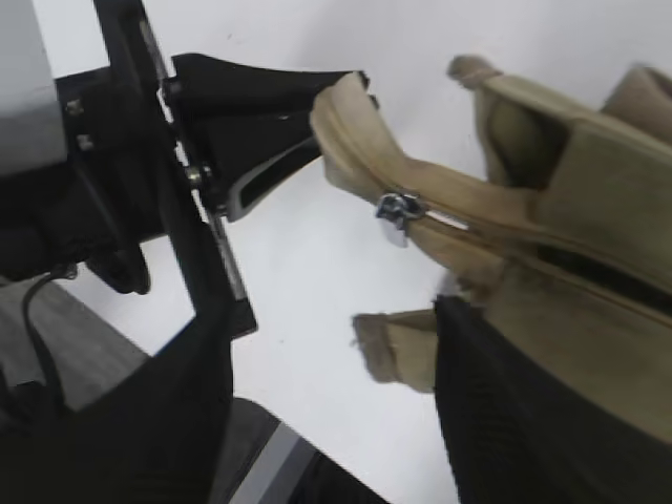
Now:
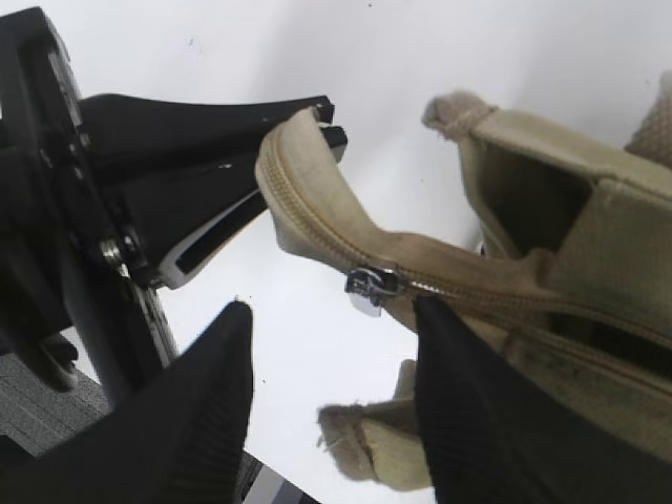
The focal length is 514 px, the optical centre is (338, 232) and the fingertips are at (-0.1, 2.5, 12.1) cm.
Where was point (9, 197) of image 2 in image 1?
[129, 119]
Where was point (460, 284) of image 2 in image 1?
[468, 214]
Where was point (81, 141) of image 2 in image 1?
[170, 88]
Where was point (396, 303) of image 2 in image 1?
[417, 232]
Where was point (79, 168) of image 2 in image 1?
[168, 108]
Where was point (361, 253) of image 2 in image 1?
[391, 183]
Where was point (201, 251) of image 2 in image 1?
[258, 187]
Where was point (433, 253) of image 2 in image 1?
[449, 182]
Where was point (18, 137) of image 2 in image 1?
[123, 78]
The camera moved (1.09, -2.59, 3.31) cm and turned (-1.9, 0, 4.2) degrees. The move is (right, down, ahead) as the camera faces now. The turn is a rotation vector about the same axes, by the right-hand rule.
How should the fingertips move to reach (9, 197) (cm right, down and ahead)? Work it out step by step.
Match in image 1: (129, 119)
Lens distortion: small
Without the rotation = (129, 119) rotated by (1.9, 0, -4.2) degrees = (119, 117)
Disparity in x = 119 - 9 = 110 px
Pixels from centre = 119 - 338 = -219 px
Depth = (focal length * move right - pixels from centre * move ahead) / disparity = (514 * 1.09 - (-219) * 3.31) / 110 = (560.26 - (-724.89)) / 110 = 1285.15 / 110 = 11.7 cm
Right of the camera = (x - centre x) * depth / focal length = (9 - 338) * 11.7 / 514 = -7.5 cm
Down from the camera = (y - centre y) * depth / focal length = (197 - 232) * 11.7 / 514 = -0.8 cm
From the fingertips = (right, down, depth) - fingertips = (-7.5, -0.8, 11.7) - (-0.1, 2.5, 12.1) = (-7.4, -3.3, -0.4) cm
Is that point where the fingertips would close? no
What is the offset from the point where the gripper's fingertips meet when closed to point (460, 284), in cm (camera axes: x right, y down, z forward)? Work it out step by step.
Match in image 1: (468, 214)
Lens distortion: small
Without the rotation = (468, 214) rotated by (1.9, 0, -4.2) degrees = (466, 187)
Disparity in y = 187 - 284 = -97 px
Pixels from centre = 187 - 232 = -45 px
Depth = (focal length * move down - pixels from centre * move ahead) / disparity = (514 * (-2.59) - (-45) * 3.31) / (-97) = (-1331.26 - (-148.95)) / (-97) = -1182.31 / (-97) = 12.2 cm
Right of the camera = (x - centre x) * depth / focal length = (460 - 338) * 12.2 / 514 = 2.9 cm
Down from the camera = (y - centre y) * depth / focal length = (284 - 232) * 12.2 / 514 = 1.2 cm
From the fingertips = (right, down, depth) - fingertips = (2.9, 1.2, 12.2) - (-0.1, 2.5, 12.1) = (3.0, -1.3, 0.1) cm
Is that point where the fingertips would close? maybe
